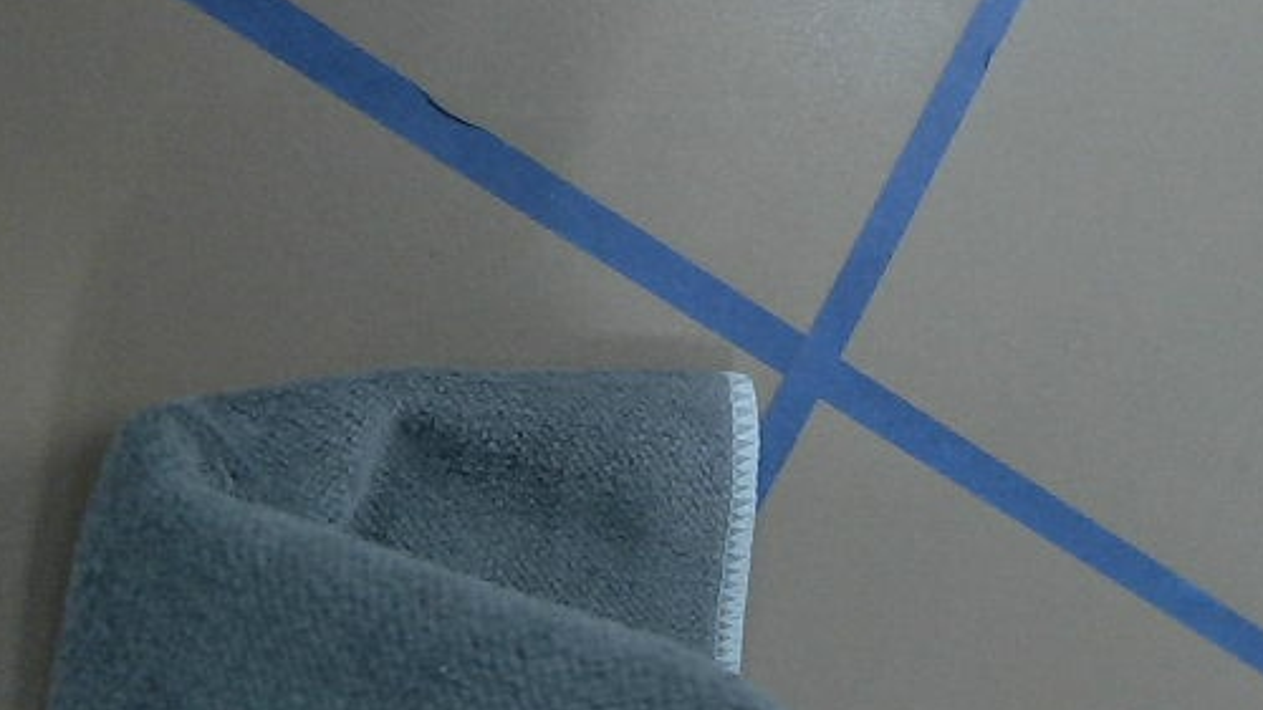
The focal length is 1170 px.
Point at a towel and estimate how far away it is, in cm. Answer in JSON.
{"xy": [405, 602], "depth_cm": 18.4}
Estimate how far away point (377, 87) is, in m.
0.223
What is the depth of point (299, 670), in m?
0.183
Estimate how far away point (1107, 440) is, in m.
0.292
